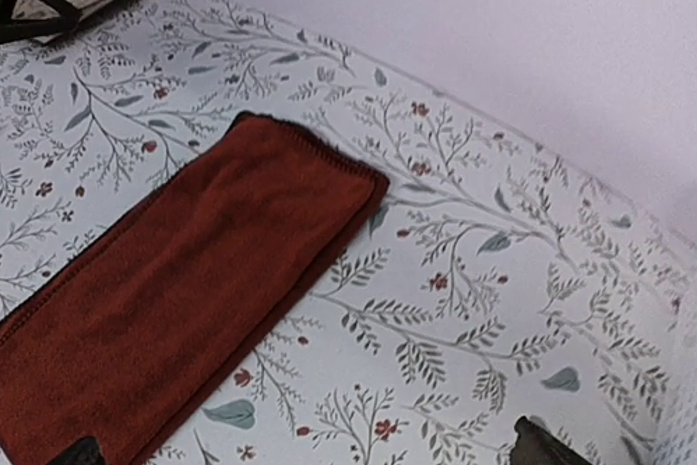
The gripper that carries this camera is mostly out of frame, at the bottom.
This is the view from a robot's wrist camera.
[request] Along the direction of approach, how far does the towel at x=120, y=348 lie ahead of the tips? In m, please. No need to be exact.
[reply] about 0.17 m
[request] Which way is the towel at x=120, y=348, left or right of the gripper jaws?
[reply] left
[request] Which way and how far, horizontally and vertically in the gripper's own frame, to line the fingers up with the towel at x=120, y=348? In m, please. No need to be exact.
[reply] left: 0.12 m, down: 0.12 m
